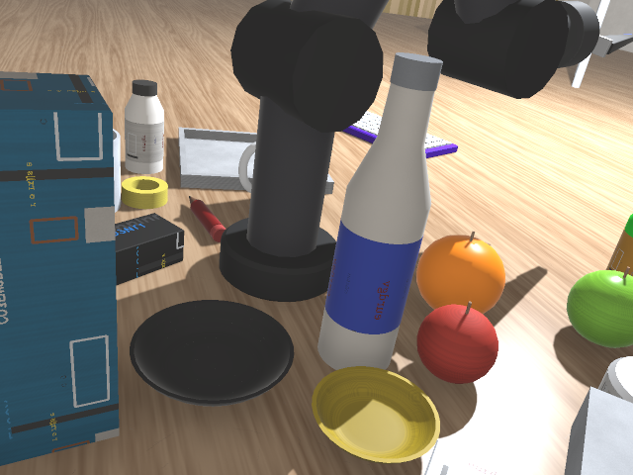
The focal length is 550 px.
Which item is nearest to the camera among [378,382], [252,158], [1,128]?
[1,128]

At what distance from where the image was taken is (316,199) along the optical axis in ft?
1.58

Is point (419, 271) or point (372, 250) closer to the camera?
point (372, 250)

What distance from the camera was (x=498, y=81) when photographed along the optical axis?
0.50 m

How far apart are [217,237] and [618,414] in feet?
1.26

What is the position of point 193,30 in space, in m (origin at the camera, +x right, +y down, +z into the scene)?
(-0.423, -0.712, 1.893)

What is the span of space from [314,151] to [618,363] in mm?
290

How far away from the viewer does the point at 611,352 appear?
499 mm

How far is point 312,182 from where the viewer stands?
47.0 cm

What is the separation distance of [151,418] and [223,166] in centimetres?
46.3

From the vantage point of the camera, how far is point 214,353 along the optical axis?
0.41 meters

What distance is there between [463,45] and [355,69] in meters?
0.14

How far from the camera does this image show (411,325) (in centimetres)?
49.2

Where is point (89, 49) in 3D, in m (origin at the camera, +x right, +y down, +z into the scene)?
(-0.555, -0.459, 1.348)

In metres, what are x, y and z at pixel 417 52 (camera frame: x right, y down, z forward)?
(0.412, -0.749, 2.237)

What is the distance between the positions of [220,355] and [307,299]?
11.4 centimetres

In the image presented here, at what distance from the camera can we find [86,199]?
260 millimetres

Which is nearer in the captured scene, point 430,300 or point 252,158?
point 430,300

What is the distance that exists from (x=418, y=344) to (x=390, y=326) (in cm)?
3.5

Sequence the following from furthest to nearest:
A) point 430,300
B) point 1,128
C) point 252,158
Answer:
point 252,158 > point 430,300 > point 1,128

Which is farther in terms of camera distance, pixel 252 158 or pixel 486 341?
pixel 252 158

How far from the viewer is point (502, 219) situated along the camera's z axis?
75.1 cm

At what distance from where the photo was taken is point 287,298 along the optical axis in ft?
1.60
